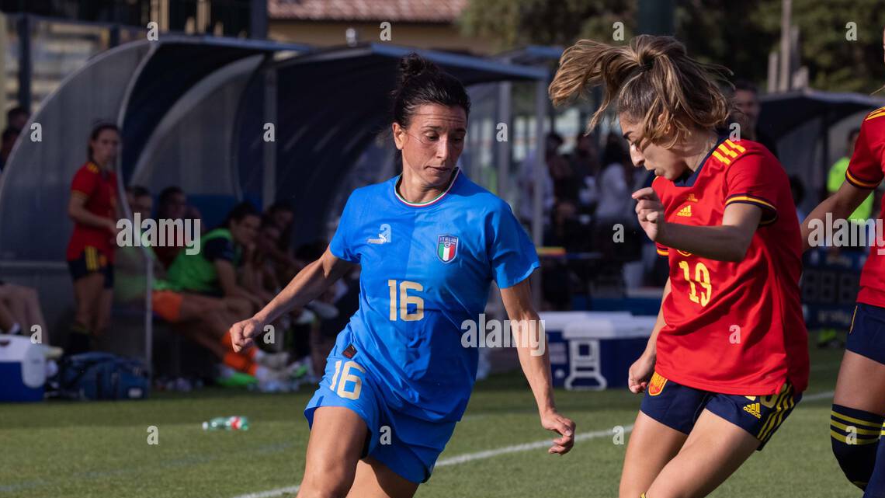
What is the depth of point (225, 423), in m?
11.34
